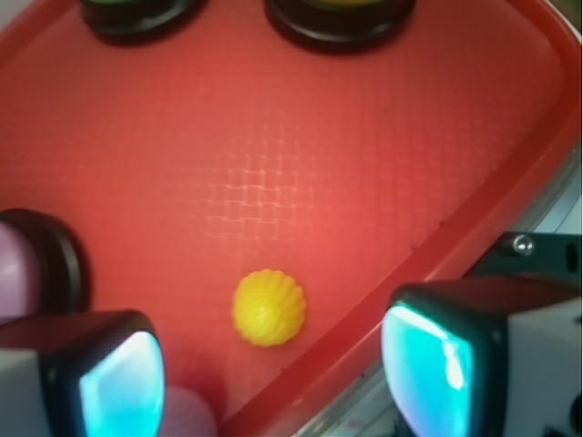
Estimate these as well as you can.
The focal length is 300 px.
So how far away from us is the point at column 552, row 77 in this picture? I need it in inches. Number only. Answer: 6.1
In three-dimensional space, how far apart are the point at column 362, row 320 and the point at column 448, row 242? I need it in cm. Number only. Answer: 5.2
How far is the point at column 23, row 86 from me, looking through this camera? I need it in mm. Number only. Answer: 176
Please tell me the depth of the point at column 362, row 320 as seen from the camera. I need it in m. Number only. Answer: 0.129
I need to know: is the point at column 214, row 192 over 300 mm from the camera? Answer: no
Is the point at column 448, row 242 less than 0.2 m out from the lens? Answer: yes
